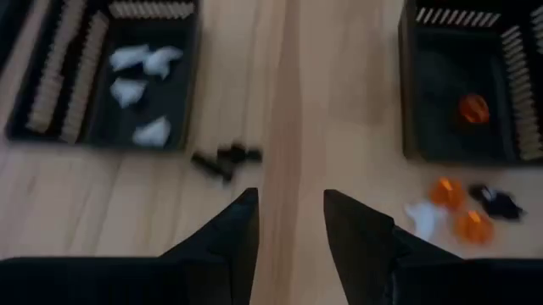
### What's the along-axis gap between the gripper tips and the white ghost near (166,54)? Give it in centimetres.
The approach depth from the fingertips to the white ghost near (166,54) is about 16.2 centimetres.

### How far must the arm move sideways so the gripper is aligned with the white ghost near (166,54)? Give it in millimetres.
The arm's lateral step to align the jaws with the white ghost near (166,54) is 106 millimetres to the left.

